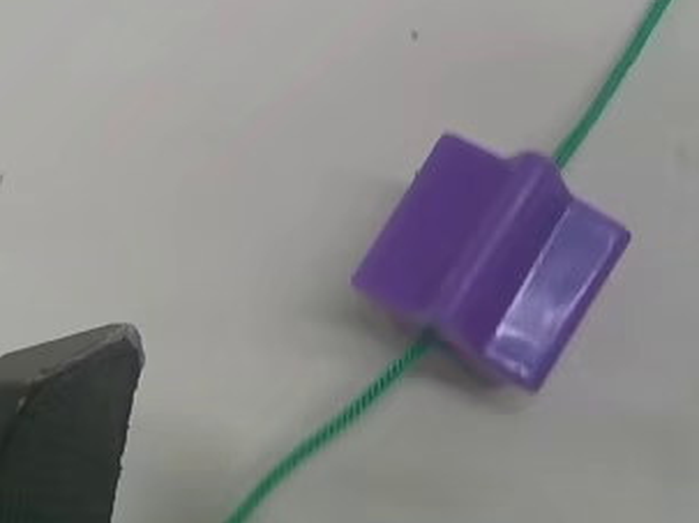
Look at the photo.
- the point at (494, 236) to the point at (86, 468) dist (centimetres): 7
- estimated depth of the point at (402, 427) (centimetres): 15
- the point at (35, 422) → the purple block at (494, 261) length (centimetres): 8
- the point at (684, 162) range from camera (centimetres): 16
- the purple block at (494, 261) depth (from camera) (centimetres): 13
